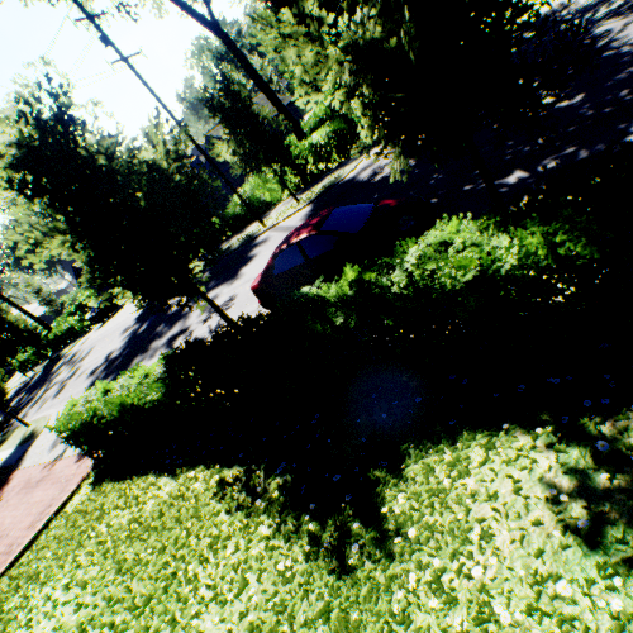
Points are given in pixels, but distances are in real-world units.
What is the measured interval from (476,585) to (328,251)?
7.04 meters

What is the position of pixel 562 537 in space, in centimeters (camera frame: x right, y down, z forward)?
(199, 178, 315)

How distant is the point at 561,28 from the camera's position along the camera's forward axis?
14003mm

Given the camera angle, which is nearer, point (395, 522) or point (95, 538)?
point (395, 522)

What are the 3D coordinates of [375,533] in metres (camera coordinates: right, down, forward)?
(0.63, 2.30, 4.20)

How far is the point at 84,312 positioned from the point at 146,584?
2333 inches

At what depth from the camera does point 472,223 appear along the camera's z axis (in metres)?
4.66

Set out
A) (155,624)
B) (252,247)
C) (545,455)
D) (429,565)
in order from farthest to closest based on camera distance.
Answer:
(252,247)
(155,624)
(545,455)
(429,565)

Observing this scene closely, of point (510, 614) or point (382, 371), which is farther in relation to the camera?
point (382, 371)

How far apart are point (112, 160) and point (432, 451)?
8925mm

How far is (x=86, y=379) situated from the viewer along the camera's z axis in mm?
22685

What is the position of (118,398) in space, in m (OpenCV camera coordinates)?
(-4.41, 1.84, 9.19)

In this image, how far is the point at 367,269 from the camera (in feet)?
18.4

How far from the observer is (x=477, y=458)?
13.9 ft

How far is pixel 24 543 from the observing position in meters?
10.2

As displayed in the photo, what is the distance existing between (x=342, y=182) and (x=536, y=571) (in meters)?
17.0

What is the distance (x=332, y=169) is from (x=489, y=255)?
58.7ft

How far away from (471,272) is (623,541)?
103 inches

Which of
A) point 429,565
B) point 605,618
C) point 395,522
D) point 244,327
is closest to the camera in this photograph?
point 605,618

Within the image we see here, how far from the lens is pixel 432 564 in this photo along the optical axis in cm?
357

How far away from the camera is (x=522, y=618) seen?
112 inches

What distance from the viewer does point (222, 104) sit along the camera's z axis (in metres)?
17.5

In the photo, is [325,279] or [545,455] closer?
[545,455]
